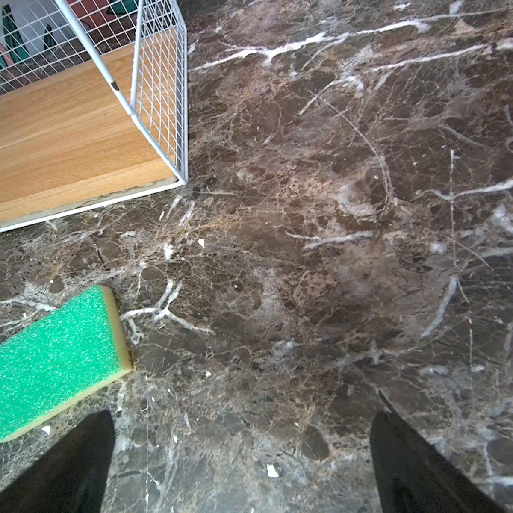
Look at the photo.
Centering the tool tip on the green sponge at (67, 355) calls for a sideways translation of 12.9 centimeters to the left.
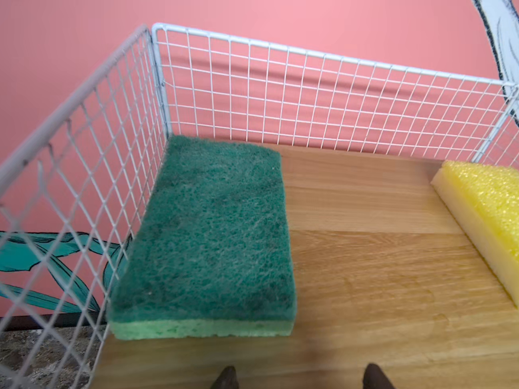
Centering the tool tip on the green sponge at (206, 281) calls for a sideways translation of 3.6 centimeters to the left.
